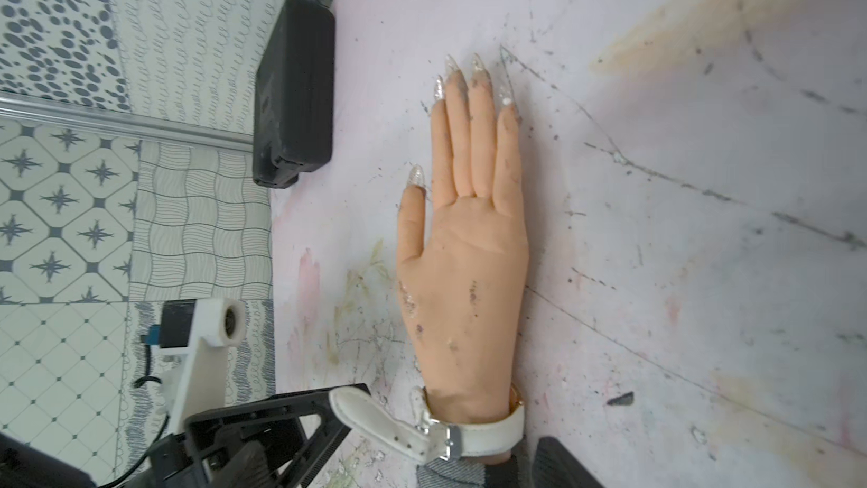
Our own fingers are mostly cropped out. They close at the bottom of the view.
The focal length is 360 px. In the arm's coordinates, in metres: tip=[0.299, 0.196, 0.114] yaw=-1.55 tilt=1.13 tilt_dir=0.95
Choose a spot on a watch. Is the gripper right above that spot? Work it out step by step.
Watch: at (434, 439)
Where the gripper would land: (618, 403)
Gap right in the picture ≈ -0.054 m
Gap up in the picture ≈ -0.021 m
Picture right, in the arm's axes = (cos(yaw), sin(yaw)) = (cos(-1.55), sin(-1.55)) = (0.021, -1.000)
Picture up, in the arm's axes = (-sin(yaw), cos(yaw)) = (1.000, 0.021)
Move = gap right × picture right + gap up × picture up = -0.054 × (0.021, -1.000) + (-0.021) × (1.000, 0.021) = (-0.022, 0.054) m
Target = tip + move = (0.299, 0.196) + (-0.022, 0.054) = (0.277, 0.250) m
Length of the move = √((-0.022)² + 0.054²) = 0.058 m
Lined up (within 0.02 m)? 0.058 ≥ 0.02, so no
